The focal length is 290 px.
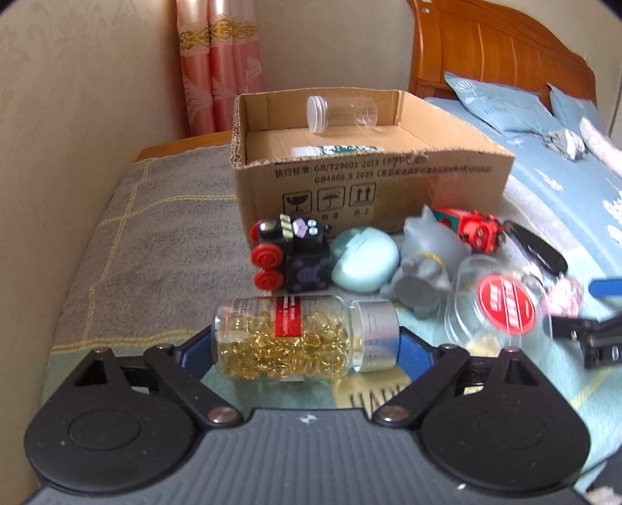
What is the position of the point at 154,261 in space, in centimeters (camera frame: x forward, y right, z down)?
(21.9, -12.9, 0.1)

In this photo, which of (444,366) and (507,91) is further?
(507,91)

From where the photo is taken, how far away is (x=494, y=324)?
134mm

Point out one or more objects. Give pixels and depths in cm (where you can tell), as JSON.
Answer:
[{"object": "clear capsule bottle", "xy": [303, 336]}, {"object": "black toy train", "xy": [290, 251], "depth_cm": 17.5}, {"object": "cardboard box", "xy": [369, 175], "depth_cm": 19.4}, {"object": "teal egg-shaped case", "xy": [366, 258], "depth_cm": 19.6}, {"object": "empty clear jar", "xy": [342, 113]}]

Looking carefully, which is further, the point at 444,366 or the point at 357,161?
the point at 357,161

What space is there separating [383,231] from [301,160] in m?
0.099

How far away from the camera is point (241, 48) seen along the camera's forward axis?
592mm

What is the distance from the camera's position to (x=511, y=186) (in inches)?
12.72

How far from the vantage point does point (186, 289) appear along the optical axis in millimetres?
201

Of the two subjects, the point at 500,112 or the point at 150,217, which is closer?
the point at 150,217

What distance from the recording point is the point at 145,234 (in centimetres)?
24.2

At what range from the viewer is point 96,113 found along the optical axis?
0.247m

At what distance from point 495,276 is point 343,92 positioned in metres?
0.338

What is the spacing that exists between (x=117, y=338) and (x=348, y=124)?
1.308 ft

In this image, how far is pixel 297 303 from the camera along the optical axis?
0.138 m

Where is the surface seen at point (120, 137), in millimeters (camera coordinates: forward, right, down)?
(322, -266, -175)

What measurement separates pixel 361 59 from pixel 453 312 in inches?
54.36

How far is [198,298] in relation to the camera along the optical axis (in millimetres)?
196
